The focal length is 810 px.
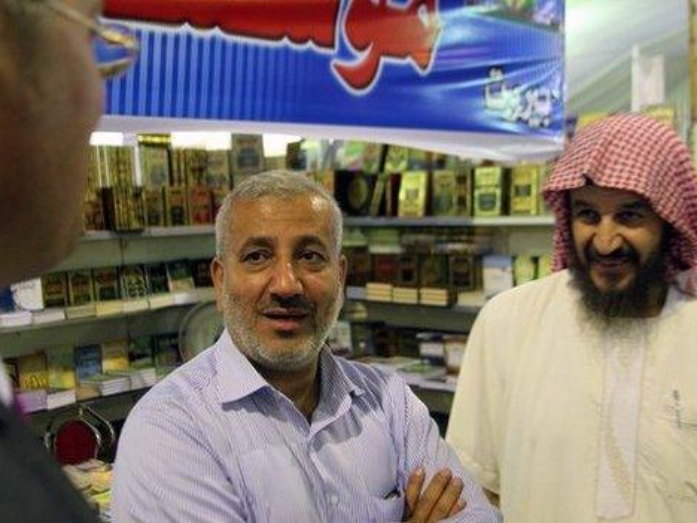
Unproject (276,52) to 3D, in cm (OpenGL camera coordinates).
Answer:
(-20, 57, -220)

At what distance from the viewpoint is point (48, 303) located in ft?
13.5

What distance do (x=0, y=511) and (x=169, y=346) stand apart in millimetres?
4369

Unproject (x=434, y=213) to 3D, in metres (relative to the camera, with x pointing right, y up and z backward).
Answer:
(0.55, 0.31, -5.21)

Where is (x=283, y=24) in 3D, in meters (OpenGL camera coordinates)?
(-0.18, 0.65, -2.23)

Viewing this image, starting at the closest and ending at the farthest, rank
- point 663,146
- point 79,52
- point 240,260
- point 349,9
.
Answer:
point 79,52 < point 240,260 < point 663,146 < point 349,9

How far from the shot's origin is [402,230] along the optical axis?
214 inches

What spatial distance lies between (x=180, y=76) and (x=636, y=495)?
150cm

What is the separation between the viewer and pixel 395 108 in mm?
2524

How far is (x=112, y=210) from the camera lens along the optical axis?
4270 millimetres

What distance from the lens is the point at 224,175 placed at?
4798 mm

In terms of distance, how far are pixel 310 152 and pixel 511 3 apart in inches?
129

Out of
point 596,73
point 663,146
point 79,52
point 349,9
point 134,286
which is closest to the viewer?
point 79,52

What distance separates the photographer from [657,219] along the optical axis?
6.51 feet

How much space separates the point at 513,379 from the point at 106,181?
2.87 m

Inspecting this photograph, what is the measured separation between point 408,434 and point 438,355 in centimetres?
353

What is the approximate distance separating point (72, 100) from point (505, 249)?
15.9 ft

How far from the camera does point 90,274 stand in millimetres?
4290

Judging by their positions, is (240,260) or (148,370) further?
(148,370)

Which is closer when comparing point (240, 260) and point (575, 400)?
point (240, 260)

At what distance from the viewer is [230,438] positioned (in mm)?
1467

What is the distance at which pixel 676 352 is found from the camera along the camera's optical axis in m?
1.94
